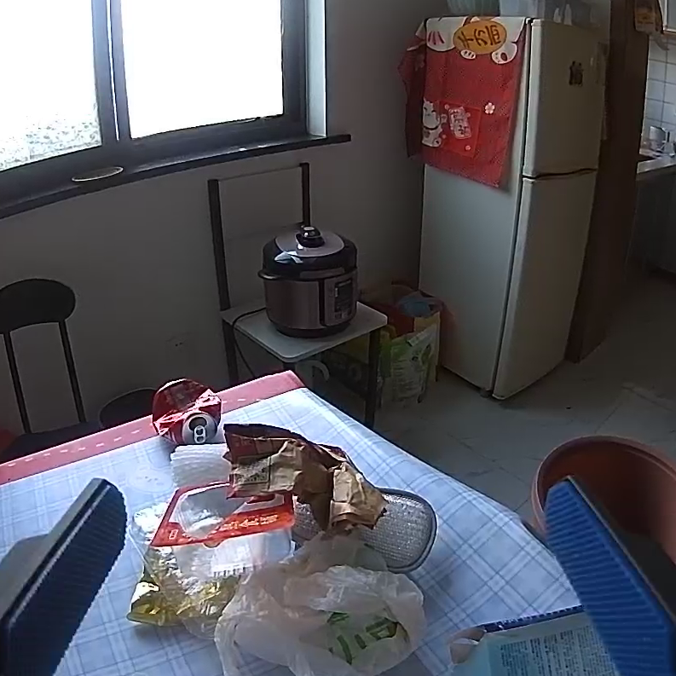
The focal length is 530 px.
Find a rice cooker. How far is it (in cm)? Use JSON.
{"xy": [305, 267], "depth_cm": 139.8}
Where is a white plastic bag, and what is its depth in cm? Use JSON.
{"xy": [320, 613], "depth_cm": 39.9}
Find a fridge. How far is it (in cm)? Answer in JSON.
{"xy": [499, 251], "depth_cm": 170.1}
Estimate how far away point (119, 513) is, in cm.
10.6
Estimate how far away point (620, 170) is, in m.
1.814
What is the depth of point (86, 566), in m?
0.089
